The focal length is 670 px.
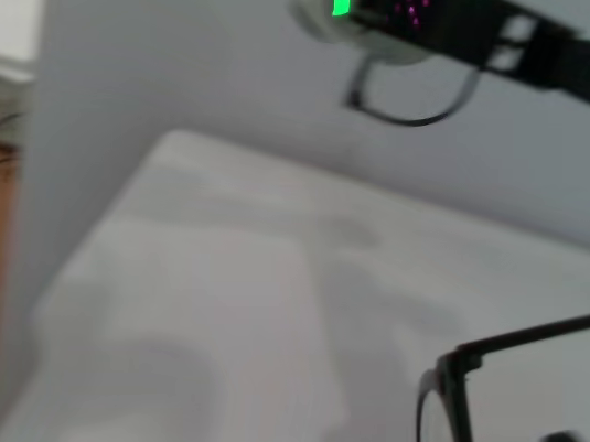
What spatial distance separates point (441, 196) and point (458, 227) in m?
0.070

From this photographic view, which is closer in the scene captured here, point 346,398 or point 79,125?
point 346,398

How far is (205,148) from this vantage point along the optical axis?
0.738 m

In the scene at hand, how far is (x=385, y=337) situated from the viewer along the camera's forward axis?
53.3cm

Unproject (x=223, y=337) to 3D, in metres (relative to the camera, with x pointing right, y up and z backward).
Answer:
(-0.050, -0.082, -0.464)

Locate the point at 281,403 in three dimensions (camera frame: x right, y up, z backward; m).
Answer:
(-0.009, -0.118, -0.427)

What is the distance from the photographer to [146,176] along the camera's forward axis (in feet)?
2.068

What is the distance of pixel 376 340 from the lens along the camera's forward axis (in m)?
0.525

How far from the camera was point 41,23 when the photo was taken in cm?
71.3

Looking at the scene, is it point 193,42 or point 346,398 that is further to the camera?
point 193,42

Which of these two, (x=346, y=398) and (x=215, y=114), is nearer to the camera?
(x=346, y=398)

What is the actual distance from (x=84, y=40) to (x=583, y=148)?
22.96 inches

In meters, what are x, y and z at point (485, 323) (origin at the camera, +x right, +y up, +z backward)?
(0.173, -0.093, -0.607)

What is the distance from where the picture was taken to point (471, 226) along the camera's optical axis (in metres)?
0.800

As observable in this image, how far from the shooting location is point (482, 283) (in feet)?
2.216

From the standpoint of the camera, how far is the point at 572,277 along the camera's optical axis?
0.776m

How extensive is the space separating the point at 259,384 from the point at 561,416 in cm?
24.9

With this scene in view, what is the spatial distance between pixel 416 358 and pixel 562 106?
407mm

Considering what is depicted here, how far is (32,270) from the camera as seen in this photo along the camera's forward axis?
87.2 cm

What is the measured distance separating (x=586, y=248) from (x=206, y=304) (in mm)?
591

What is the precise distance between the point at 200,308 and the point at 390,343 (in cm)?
15.5
